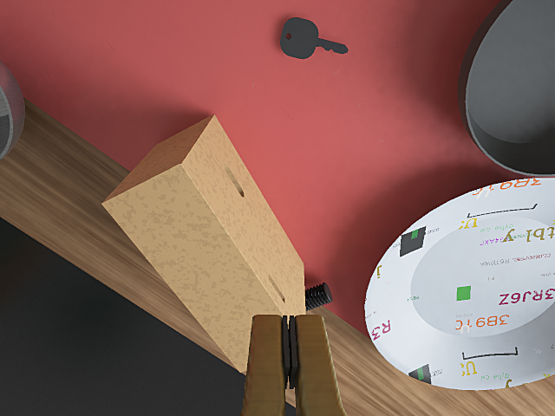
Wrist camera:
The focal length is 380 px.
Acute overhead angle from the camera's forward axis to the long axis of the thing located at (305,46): 81 deg
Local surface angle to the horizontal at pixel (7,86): 81 deg
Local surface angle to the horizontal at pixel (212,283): 0 deg
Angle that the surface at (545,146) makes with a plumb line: 37 deg
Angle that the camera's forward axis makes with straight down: 29 deg
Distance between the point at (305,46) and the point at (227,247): 5.9 inches
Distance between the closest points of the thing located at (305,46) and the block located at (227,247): 2.7 inches
